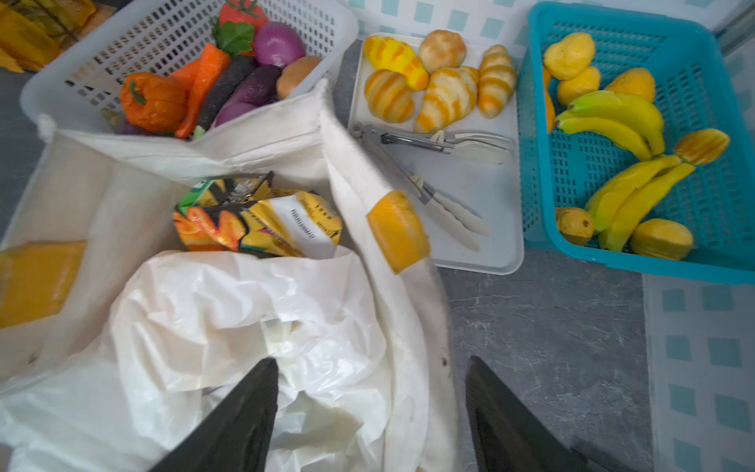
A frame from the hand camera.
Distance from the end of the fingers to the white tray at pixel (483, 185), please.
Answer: Approximately 15in
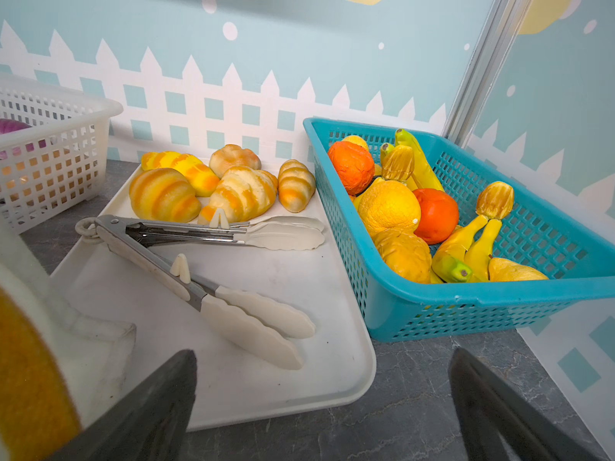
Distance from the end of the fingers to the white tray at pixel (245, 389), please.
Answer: Approximately 5in
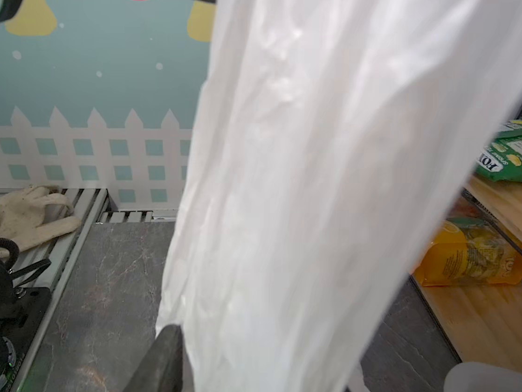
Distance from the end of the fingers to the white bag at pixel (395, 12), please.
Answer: Approximately 4in
